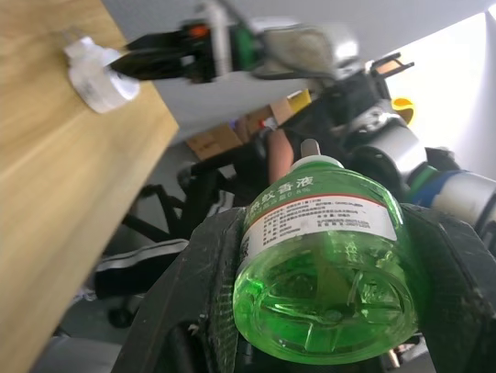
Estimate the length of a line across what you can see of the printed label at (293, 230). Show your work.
Physical span ≈ 3.2 cm
Endpoints: (242, 241), (387, 211)
Span in the image = sqrt((387 - 242)^2 + (241 - 211)^2) = 148 px
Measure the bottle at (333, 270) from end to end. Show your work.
Physical span ≈ 4.8 cm
Endpoints: (320, 363), (349, 171)
Span in the image = sqrt((349 - 320)^2 + (363 - 171)^2) = 194 px
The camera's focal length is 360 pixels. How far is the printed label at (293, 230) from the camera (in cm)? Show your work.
Depth = focal length * physical span / span in the image = 360 * 3.2 / 148 = 7.8 cm
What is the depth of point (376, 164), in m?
0.359
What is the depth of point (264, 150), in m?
1.022
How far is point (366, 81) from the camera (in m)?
0.362
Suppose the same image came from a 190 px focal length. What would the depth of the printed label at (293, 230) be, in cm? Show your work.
Depth = focal length * physical span / span in the image = 190 * 3.2 / 148 = 4.1 cm
